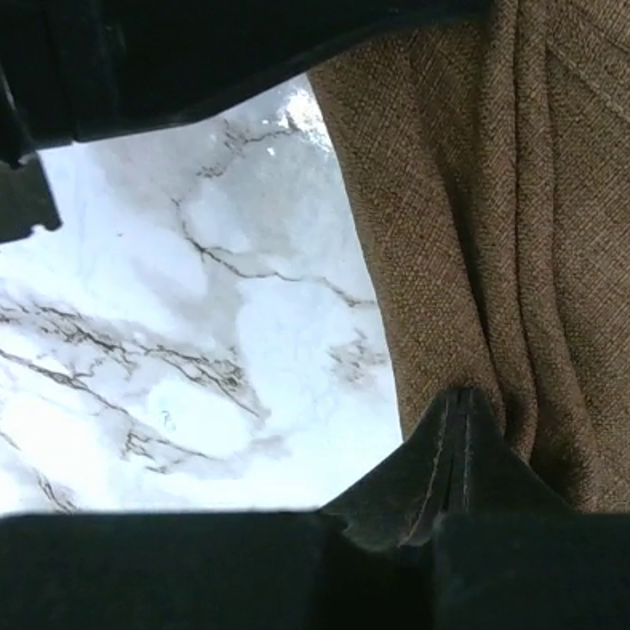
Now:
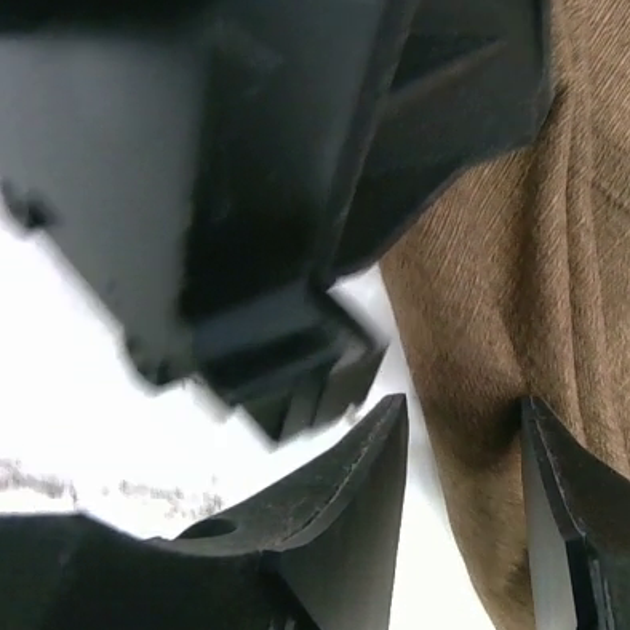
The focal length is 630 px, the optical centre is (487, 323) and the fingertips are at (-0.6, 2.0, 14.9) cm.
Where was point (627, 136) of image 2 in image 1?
out of view
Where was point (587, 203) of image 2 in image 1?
[539, 75]
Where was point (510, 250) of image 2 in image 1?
[466, 129]
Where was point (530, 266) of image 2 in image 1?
[477, 144]
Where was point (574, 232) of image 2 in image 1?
[524, 108]
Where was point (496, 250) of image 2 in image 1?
[452, 131]
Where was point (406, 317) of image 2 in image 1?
[351, 189]
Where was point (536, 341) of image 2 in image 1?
[477, 223]
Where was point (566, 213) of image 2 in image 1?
[514, 86]
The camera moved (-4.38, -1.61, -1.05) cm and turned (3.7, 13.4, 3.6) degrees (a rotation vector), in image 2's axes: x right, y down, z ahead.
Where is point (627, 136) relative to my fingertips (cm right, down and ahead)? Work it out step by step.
Same point in image 1: out of view, so can't triangulate
Estimated depth ~ 14.4 cm
Right of the camera = (x - centre x) * depth / focal length = (627 - 487) * 14.4 / 630 = 3.2 cm
Down from the camera = (y - centre y) * depth / focal length = (136 - 323) * 14.4 / 630 = -4.3 cm
Offset = (right, down, depth) - fingertips = (3.2, -4.3, 14.4) - (-0.6, 2.0, 14.9) = (3.8, -6.3, -0.5) cm
If I closed now, would that point be between the fingertips? no
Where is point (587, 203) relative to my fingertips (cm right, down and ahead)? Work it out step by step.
Same point in image 1: (539, 75)
Lens distortion: small
Corrected for the turn = (539, 75) rotated by (-3.7, -13.4, -3.6) degrees = (377, 121)
Shift in x = 377 - 587 = -210 px
Pixels from centre = 377 - 487 = -110 px
Depth = (focal length * move right - pixels from centre * move ahead) / shift = (630 * (-4.38) - (-110) * (-1.05)) / (-210) = (-2759.4 - 115.5) / (-210) = -2874.9 / (-210) = 13.7 cm
Right of the camera = (x - centre x) * depth / focal length = (587 - 487) * 13.7 / 630 = 2.2 cm
Down from the camera = (y - centre y) * depth / focal length = (203 - 323) * 13.7 / 630 = -2.6 cm
Offset = (right, down, depth) - fingertips = (2.2, -2.6, 13.7) - (-0.6, 2.0, 14.9) = (2.8, -4.6, -1.2) cm
If I closed now, would that point be between the fingertips? no
